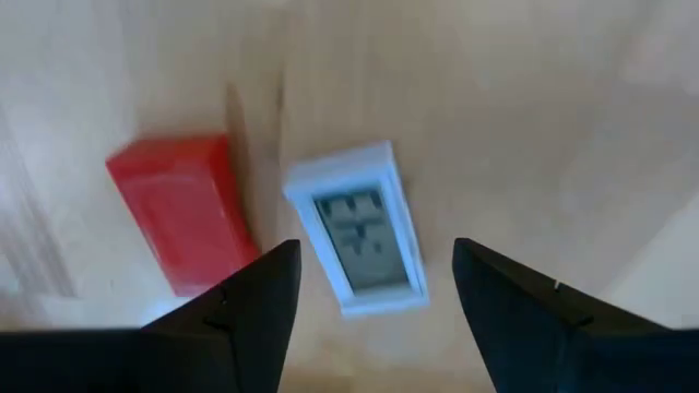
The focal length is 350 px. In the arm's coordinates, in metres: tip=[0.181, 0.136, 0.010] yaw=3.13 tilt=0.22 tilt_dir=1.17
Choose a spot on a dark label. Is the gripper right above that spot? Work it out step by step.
Dark label: pixel (360, 240)
Spot straight below the gripper: (382, 229)
Offset right in the image ≈ -0.008 m
Offset up in the image ≈ -0.005 m
Image right, in the arm's axes = (cos(yaw), sin(yaw)) = (cos(3.13), sin(3.13)) = (-1.000, 0.012)
Image up, in the arm's axes = (-sin(yaw), cos(yaw)) = (-0.012, -1.000)
Move = offset right · image right + offset up · image up = -0.008 · (-1.000, 0.012) + (-0.005) · (-0.012, -1.000) = (0.008, 0.005) m
Target = tip + move = (0.181, 0.136) + (0.008, 0.005) = (0.189, 0.141) m
Distance to move = √(0.008² + 0.005²) = 0.009 m
Lined up (within 0.02 m)? 0.009 < 0.02, so yes
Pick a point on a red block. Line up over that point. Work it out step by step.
Red block: pixel (180, 213)
Spot straight below the gripper: (382, 229)
Offset right in the image ≈ -0.066 m
Offset up in the image ≈ 0.007 m
Image right, in the arm's axes = (cos(yaw), sin(yaw)) = (cos(3.13), sin(3.13)) = (-1.000, 0.012)
Image up, in the arm's axes = (-sin(yaw), cos(yaw)) = (-0.012, -1.000)
Move = offset right · image right + offset up · image up = -0.066 · (-1.000, 0.012) + 0.007 · (-0.012, -1.000) = (0.066, -0.008) m
Target = tip + move = (0.181, 0.136) + (0.066, -0.008) = (0.247, 0.128) m
Distance to move = √(0.066² + (-0.008)²) = 0.066 m
Lined up before moving (within 0.02 m)? 0.066 ≥ 0.02, so no
